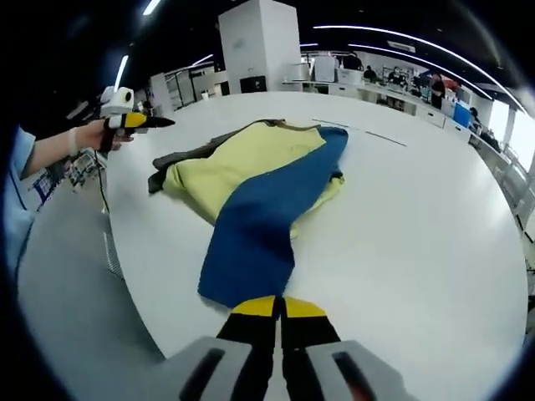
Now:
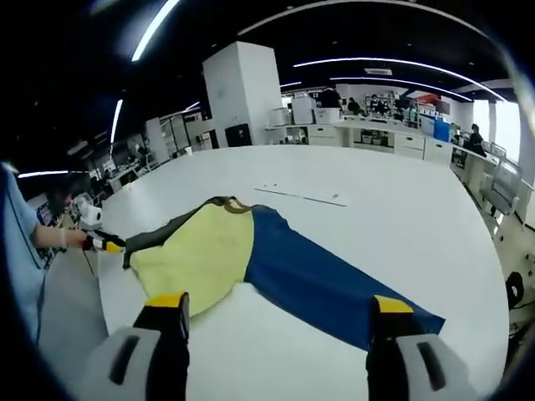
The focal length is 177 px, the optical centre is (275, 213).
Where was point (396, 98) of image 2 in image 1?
[415, 75]
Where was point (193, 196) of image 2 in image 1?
[233, 123]
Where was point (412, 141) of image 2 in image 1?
[433, 117]
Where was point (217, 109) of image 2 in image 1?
[232, 61]
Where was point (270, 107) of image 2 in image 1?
[290, 62]
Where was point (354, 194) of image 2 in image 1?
[408, 138]
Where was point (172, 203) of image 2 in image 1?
[206, 129]
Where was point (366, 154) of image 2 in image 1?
[402, 114]
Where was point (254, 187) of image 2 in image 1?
[307, 117]
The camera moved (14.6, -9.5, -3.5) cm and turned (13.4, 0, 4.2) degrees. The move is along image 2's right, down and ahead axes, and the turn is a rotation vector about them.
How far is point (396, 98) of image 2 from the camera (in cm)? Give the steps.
Match in image 1: (415, 75)
Lens distortion: too large to triangulate
Estimated depth ~ 364.4 cm
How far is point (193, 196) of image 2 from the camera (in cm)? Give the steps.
Match in image 1: (233, 123)
Lens distortion: too large to triangulate
Estimated depth ~ 59.0 cm
